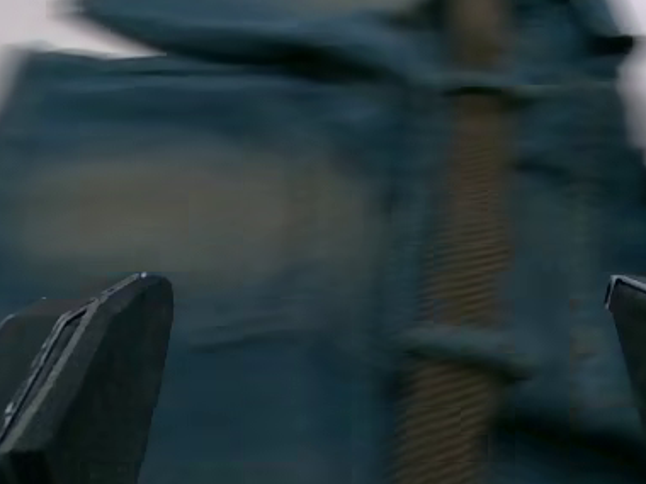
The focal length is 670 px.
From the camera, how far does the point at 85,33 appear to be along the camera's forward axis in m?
0.353

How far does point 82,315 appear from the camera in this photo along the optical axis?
0.248 feet

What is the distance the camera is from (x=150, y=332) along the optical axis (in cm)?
9.2

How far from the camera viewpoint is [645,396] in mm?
91

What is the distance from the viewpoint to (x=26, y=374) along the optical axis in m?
0.066

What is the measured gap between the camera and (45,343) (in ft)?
0.230

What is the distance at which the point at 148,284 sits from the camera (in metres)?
0.092

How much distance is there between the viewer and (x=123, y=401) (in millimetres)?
79

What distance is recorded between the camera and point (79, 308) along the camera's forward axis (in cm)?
7.7

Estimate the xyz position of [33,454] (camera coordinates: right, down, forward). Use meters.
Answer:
(-0.025, 0.019, 0.058)
